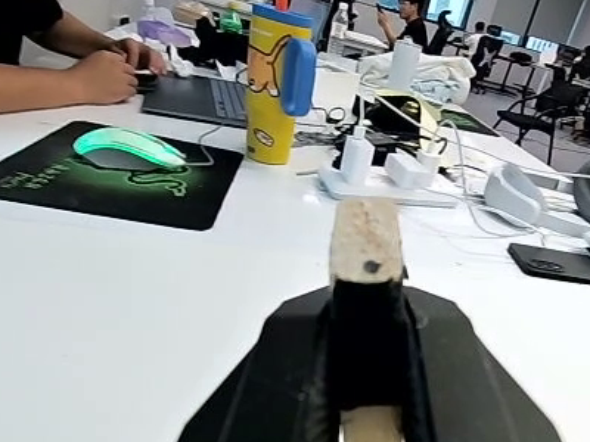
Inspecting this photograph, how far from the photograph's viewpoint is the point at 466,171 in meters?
0.861

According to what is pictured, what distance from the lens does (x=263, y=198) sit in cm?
59.5

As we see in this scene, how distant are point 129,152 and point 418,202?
39.1 centimetres

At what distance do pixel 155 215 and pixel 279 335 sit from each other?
1.458 ft

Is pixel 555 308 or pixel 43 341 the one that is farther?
pixel 555 308

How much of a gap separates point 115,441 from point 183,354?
0.075 metres

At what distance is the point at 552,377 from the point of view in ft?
1.124

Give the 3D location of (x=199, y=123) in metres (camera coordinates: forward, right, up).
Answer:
(0.827, -0.159, 0.165)

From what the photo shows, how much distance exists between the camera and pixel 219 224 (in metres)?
0.506

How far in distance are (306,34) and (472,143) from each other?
0.632 metres

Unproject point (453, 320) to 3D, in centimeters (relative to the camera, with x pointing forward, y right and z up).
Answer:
(7.0, 2.6, -1.6)

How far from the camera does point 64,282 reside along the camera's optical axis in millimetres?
377

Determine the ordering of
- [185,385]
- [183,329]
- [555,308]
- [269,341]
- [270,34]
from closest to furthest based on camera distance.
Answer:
[269,341] → [185,385] → [183,329] → [555,308] → [270,34]

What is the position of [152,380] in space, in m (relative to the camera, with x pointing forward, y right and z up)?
(0.295, -0.090, -0.103)

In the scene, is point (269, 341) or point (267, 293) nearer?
point (269, 341)

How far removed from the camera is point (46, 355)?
12.03 inches

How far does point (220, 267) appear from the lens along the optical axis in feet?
1.400

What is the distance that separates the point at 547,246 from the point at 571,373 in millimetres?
280

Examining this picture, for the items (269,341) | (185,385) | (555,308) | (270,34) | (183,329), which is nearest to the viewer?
(269,341)

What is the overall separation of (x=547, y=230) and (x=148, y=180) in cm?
56.6

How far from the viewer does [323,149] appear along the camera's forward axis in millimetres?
842

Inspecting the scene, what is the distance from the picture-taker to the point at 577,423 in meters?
0.299
